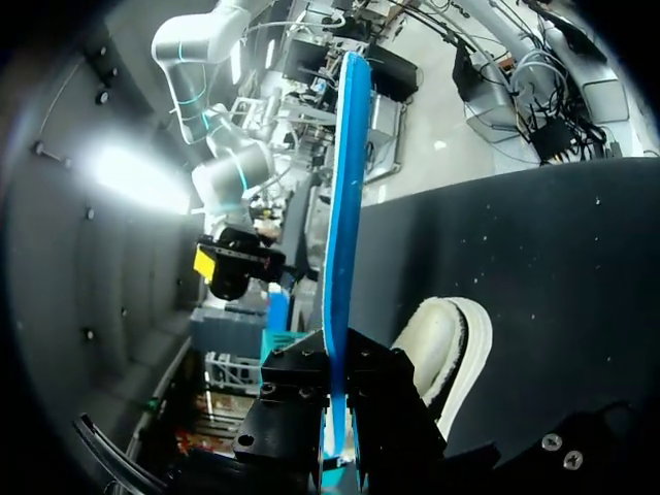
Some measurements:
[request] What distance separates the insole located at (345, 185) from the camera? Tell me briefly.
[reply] In this image, the depth of the insole located at (345, 185) is roughly 0.07 metres.
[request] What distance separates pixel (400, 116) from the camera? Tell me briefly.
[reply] In this image, the depth of pixel (400, 116) is roughly 1.65 metres.
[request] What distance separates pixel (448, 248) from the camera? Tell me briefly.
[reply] In this image, the depth of pixel (448, 248) is roughly 0.23 metres.
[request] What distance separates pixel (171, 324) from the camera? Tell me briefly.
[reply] In this image, the depth of pixel (171, 324) is roughly 3.53 metres.
